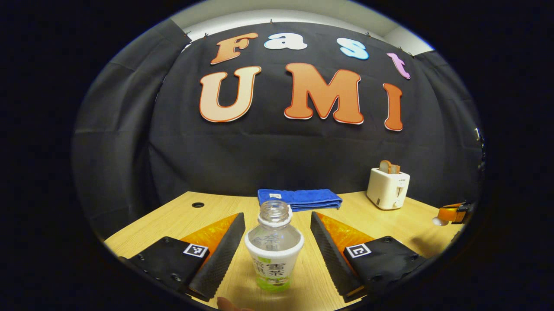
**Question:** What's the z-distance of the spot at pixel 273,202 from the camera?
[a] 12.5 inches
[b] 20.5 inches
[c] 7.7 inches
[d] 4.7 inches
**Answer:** [d]

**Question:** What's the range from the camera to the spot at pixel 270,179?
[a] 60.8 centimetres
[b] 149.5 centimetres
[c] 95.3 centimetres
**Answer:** [a]

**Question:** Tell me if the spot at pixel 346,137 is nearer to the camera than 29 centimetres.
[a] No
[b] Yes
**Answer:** [a]

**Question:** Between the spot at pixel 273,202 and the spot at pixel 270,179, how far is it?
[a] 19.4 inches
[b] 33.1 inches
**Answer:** [a]

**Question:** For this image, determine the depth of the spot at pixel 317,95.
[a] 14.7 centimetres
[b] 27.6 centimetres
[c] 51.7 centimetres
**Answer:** [c]

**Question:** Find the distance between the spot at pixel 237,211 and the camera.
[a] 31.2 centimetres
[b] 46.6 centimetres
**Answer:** [b]

